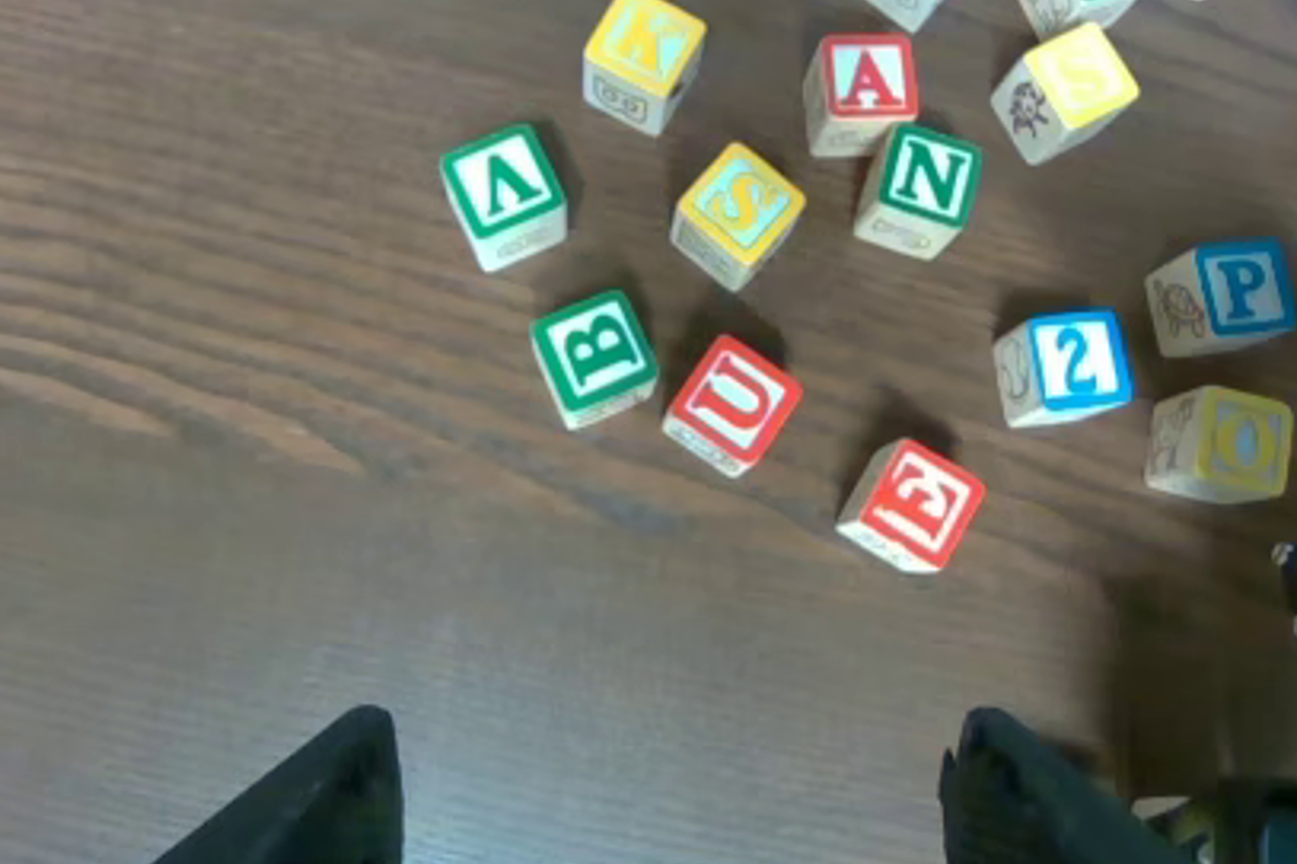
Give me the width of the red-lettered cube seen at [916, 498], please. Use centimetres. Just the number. 3.3
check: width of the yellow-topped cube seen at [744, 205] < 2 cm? No.
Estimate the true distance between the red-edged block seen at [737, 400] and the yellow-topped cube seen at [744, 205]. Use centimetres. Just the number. 6.1
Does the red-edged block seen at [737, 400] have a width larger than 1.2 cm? Yes.
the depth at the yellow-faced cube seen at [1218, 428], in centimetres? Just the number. 31.7
